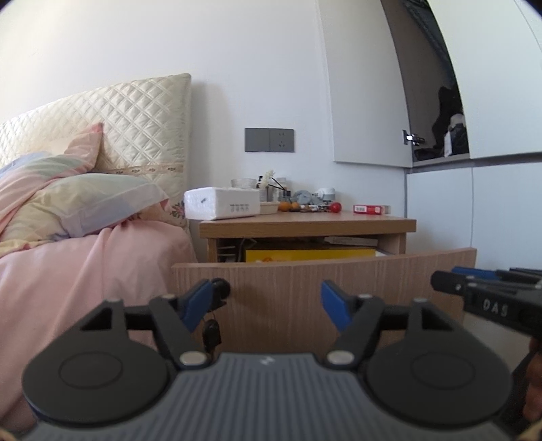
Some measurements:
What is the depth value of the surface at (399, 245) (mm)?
443
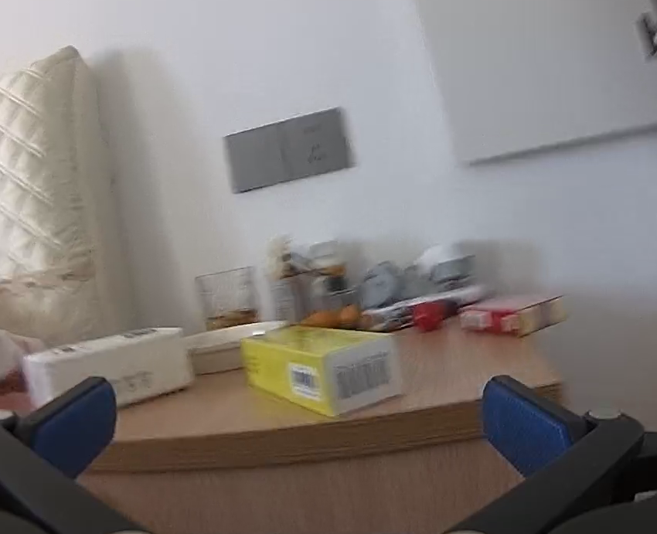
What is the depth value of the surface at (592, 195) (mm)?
724
